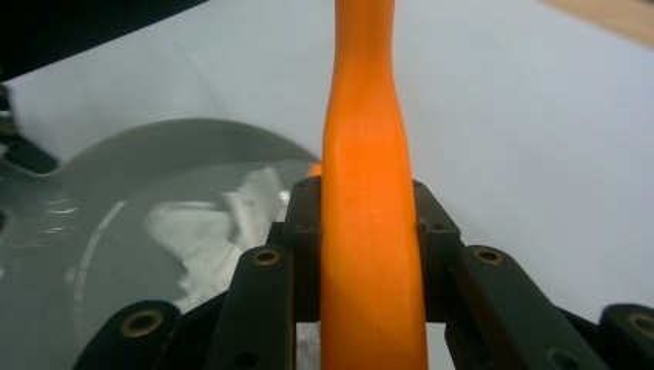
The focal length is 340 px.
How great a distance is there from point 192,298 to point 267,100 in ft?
0.526

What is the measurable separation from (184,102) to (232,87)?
4.2 cm

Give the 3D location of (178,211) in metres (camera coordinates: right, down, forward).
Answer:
(-0.099, 0.018, 0.224)

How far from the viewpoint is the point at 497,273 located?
6.5cm

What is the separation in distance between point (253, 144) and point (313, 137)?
1.77 inches

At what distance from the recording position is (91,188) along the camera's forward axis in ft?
0.792

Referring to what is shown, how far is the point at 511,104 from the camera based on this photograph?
24.7 centimetres

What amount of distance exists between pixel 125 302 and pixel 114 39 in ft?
0.933

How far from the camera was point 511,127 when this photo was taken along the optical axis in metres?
0.236

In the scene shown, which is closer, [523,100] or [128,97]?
[523,100]

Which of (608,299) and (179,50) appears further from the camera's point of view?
(179,50)

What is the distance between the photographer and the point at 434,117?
0.809 feet

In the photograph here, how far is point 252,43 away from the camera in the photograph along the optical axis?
0.318 meters

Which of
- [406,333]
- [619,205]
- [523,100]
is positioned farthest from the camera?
[523,100]

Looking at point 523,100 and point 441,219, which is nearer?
point 441,219

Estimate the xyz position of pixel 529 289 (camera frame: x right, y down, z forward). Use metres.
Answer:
(0.037, 0.019, 0.060)

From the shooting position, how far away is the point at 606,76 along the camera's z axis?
0.253 meters

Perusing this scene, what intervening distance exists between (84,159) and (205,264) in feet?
0.470

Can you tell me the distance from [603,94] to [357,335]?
11.06 inches

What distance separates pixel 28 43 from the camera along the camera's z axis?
1.114 ft

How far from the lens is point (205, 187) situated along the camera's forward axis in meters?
0.233

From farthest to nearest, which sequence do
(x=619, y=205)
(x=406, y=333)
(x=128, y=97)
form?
(x=128, y=97)
(x=619, y=205)
(x=406, y=333)

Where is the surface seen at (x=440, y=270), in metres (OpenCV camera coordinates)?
(0.026, 0.020, 0.077)
